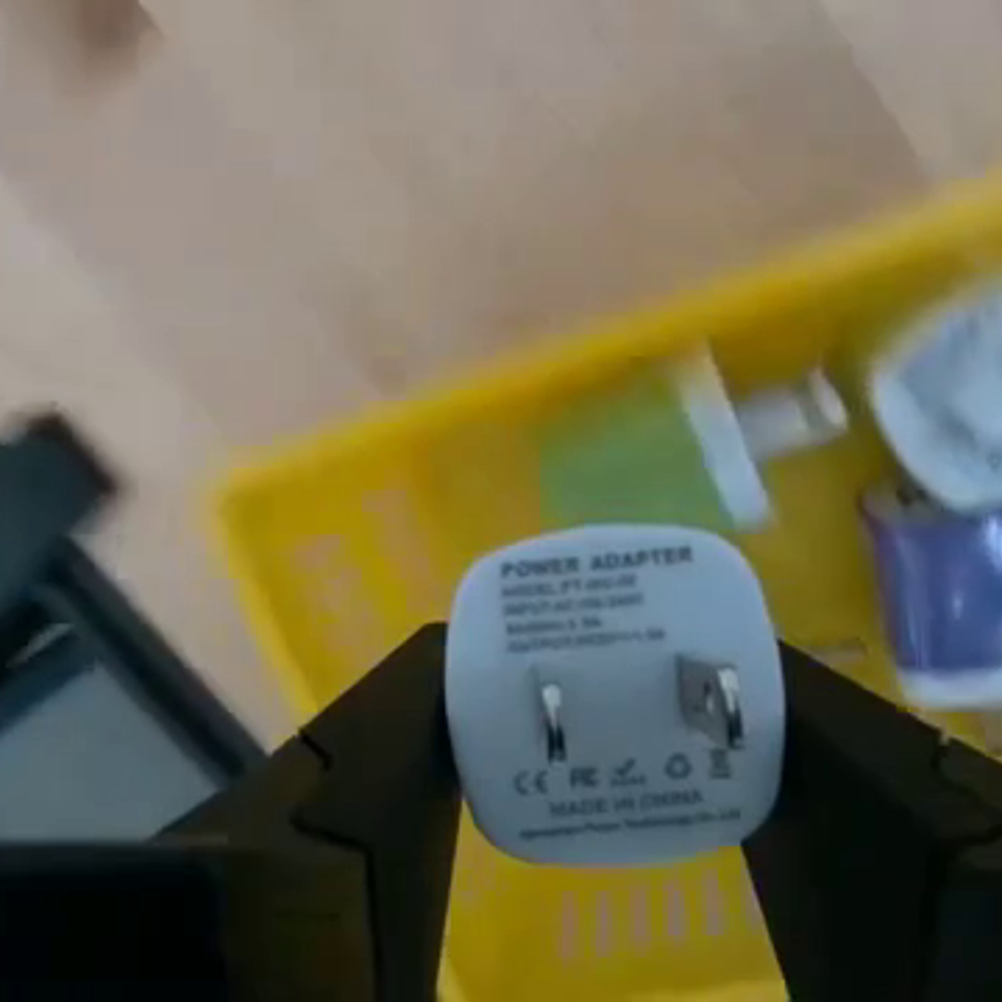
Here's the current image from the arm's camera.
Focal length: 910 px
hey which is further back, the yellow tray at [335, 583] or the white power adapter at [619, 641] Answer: the yellow tray
